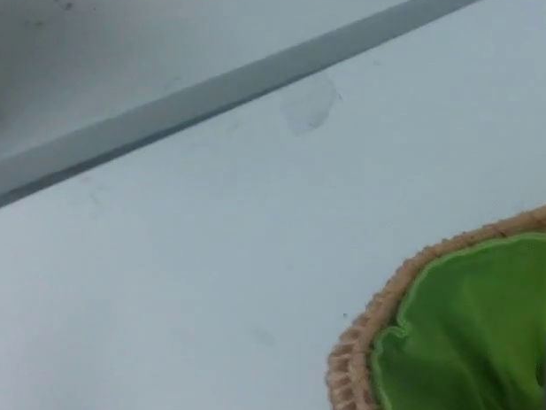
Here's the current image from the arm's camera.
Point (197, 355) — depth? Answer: 47.8 cm.
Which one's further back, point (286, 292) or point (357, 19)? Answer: Point (357, 19).
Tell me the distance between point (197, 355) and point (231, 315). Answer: 3.1 cm.
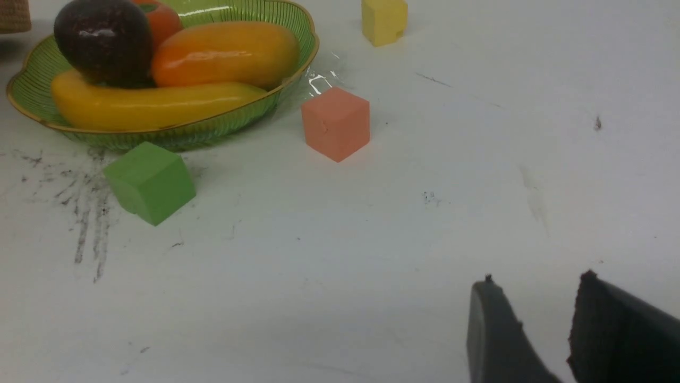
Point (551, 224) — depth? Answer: 29.2 cm.
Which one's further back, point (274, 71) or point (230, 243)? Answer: Point (274, 71).
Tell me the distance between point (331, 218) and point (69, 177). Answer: 20.0 cm.
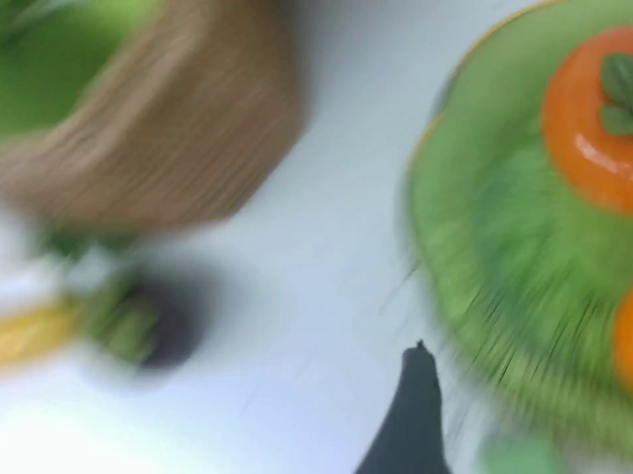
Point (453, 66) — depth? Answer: 33.2 cm.
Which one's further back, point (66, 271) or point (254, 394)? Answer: Point (66, 271).
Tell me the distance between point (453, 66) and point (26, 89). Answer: 28.1 cm.
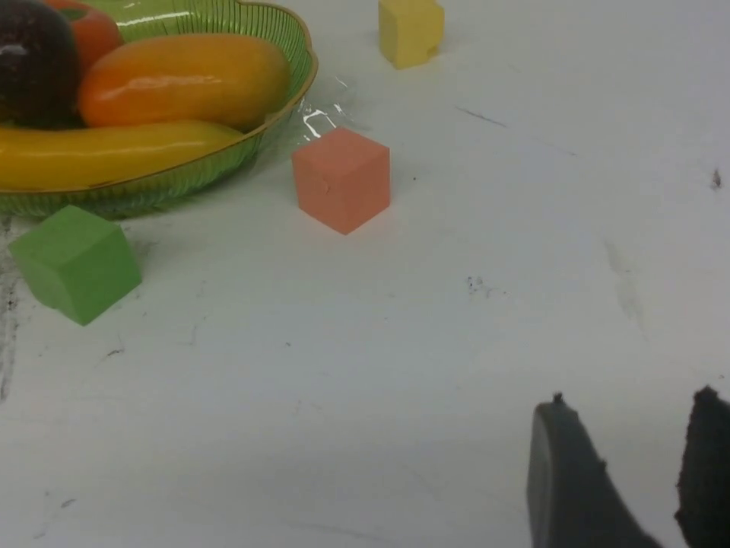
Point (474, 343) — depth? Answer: 29.0 cm.
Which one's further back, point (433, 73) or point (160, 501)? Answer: Point (433, 73).
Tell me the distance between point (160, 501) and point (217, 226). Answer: 15.6 cm.
